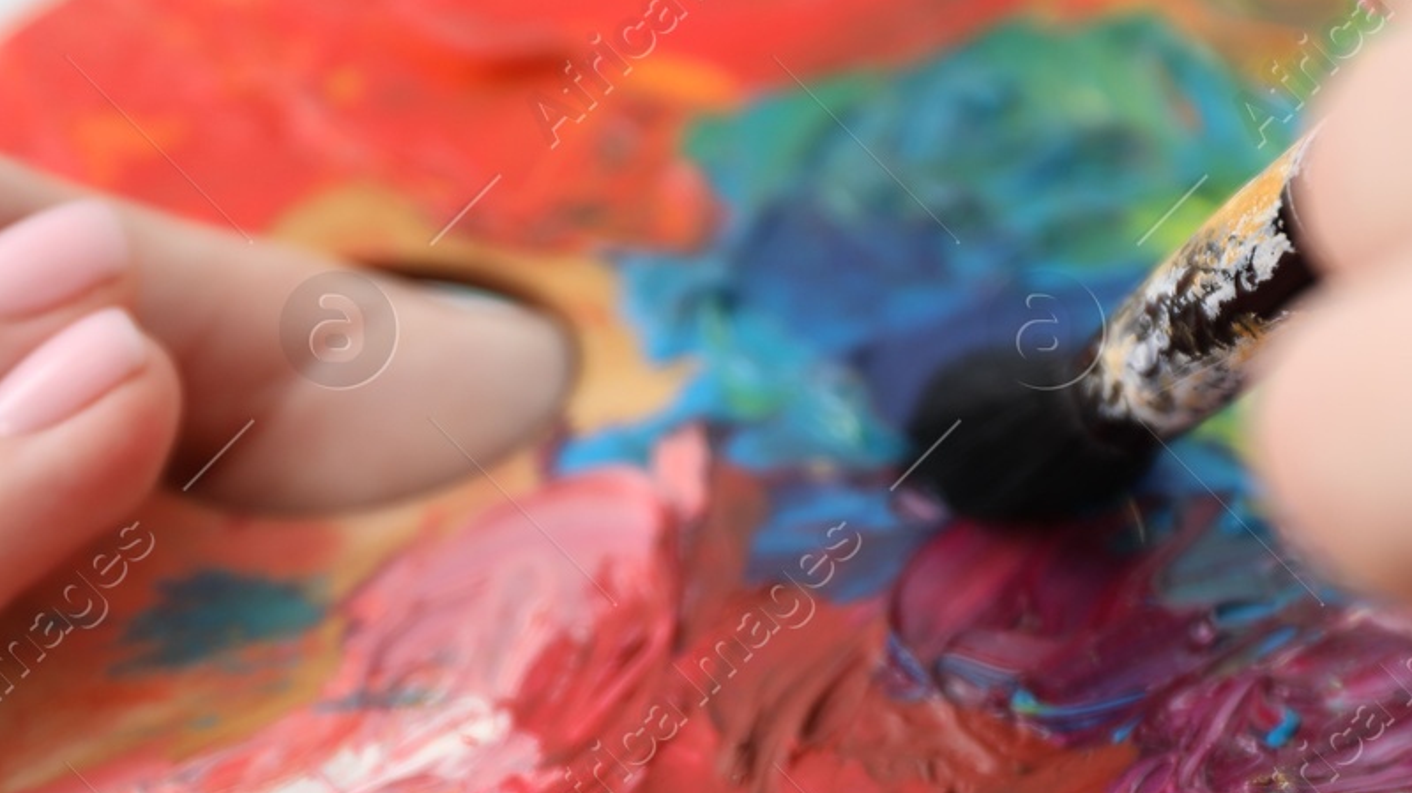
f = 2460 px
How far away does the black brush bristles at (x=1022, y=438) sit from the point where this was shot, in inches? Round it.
roughly 7in

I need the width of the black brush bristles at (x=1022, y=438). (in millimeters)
roughly 12mm

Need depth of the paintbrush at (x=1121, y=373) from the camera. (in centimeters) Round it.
roughly 17cm

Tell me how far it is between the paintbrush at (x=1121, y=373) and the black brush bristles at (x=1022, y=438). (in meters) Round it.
roughly 0.01m

